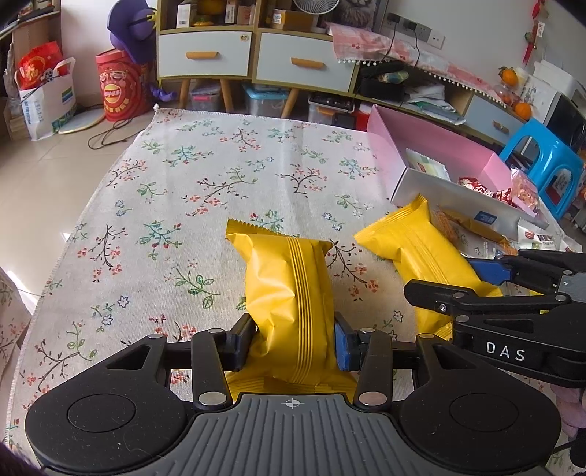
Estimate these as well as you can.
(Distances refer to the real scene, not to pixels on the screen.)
straight-line distance pixel (441, 210) to pixel (312, 369) ... 9 in
d(pixel (412, 283), pixel (350, 106)) ... 41 in
farther from viewpoint pixel (412, 283) vs pixel (457, 226) ... pixel (457, 226)
distance from camera to pixel (127, 94) ... 35 in
